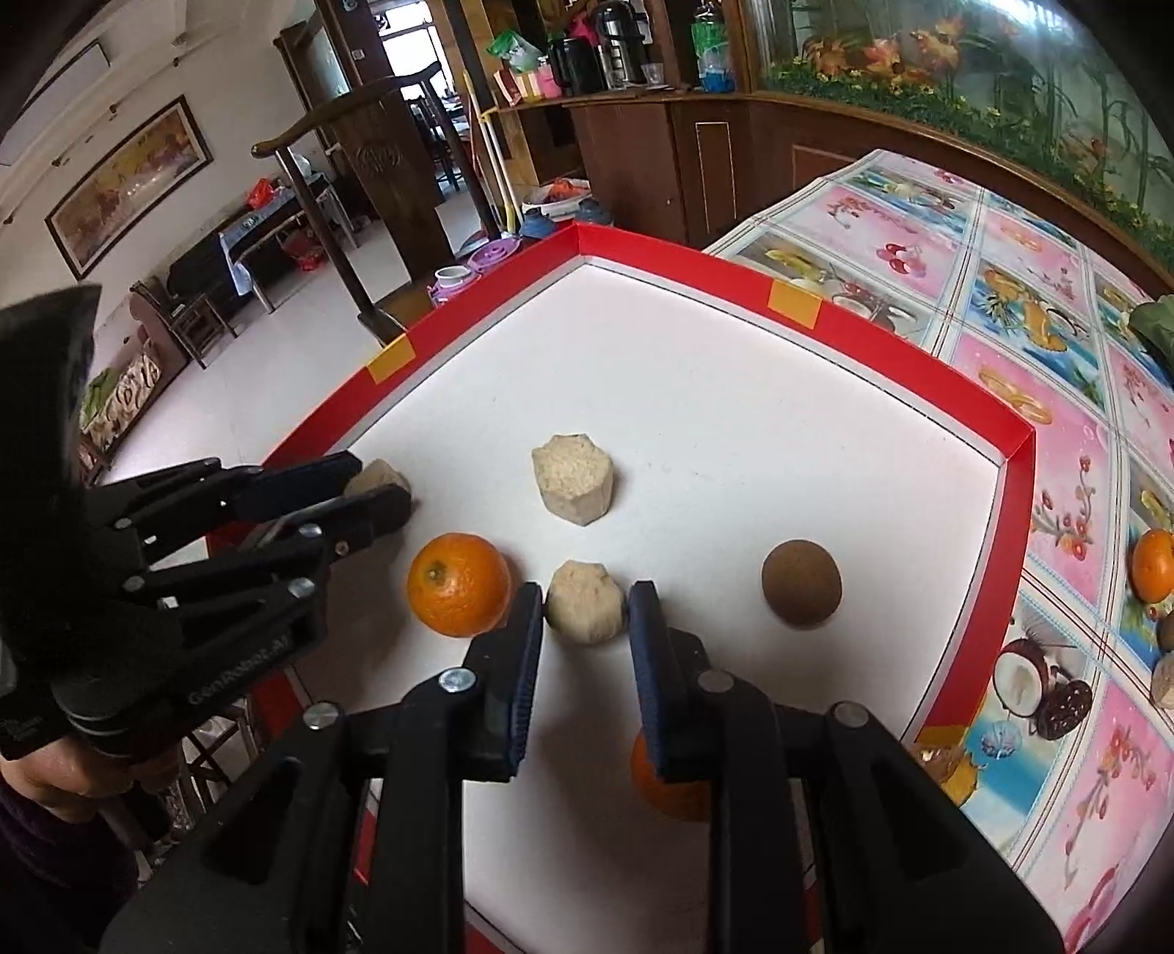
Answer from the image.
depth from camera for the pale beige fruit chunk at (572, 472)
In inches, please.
Somewhere near 5.6 in.
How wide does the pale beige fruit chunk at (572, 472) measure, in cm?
The pale beige fruit chunk at (572, 472): about 2.4 cm.
